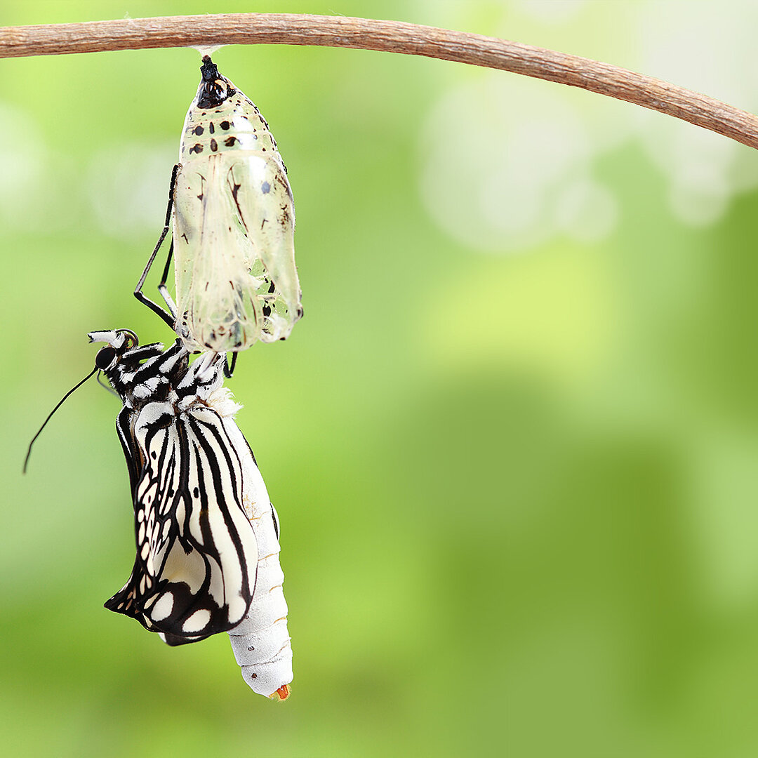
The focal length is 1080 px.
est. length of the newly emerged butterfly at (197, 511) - 3.2 cm
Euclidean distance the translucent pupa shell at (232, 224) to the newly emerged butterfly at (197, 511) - 2.6 cm
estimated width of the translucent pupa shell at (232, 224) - 0.9 cm
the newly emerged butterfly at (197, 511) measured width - 1.1 cm
